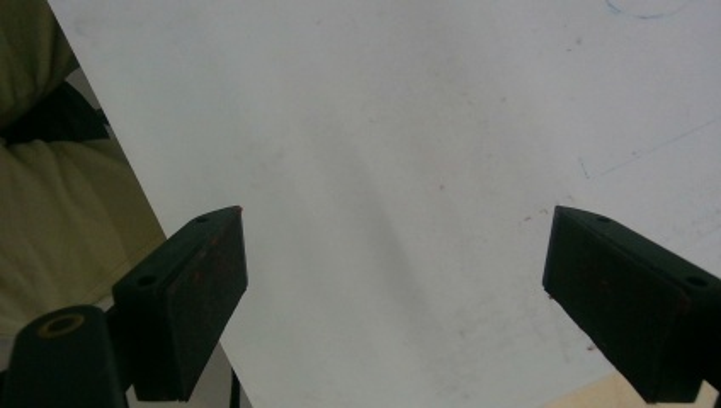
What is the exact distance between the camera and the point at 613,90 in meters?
0.223

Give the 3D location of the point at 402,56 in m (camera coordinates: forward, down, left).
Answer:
(0.219, -0.087, -0.025)

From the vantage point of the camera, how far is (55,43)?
0.373m

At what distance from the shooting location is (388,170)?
0.733 feet

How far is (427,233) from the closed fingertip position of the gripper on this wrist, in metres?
0.119

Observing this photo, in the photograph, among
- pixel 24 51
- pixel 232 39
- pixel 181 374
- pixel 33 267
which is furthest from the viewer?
pixel 24 51

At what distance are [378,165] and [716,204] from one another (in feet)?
0.693

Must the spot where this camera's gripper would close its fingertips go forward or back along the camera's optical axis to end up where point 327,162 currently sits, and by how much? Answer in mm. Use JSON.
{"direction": "forward", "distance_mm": 110}

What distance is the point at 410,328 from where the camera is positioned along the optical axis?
0.751 feet

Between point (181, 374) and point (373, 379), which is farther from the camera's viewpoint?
point (373, 379)

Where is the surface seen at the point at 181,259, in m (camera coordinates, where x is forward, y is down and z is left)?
(0.071, 0.011, 0.034)

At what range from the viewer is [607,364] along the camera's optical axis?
232mm

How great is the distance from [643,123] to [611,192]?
0.152 feet

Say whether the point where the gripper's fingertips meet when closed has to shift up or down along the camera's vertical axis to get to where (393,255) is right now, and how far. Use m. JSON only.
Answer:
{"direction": "down", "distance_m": 0.026}

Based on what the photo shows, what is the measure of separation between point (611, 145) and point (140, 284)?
10.03 inches

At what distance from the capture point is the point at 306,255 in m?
0.226

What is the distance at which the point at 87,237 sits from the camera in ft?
1.075

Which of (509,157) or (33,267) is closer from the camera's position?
(509,157)

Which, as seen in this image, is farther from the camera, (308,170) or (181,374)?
(308,170)

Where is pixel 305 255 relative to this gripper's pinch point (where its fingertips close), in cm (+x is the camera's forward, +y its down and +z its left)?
(11.3, 2.6, 4.2)

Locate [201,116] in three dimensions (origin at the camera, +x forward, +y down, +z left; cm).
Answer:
(22.0, -5.2, 9.5)

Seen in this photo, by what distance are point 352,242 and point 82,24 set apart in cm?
20.5

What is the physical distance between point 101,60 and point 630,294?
27.2 centimetres

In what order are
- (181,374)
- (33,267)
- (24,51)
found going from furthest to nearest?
(24,51), (33,267), (181,374)

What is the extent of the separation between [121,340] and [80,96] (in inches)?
19.75

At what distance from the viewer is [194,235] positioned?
80mm

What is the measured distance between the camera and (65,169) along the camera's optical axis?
341 mm
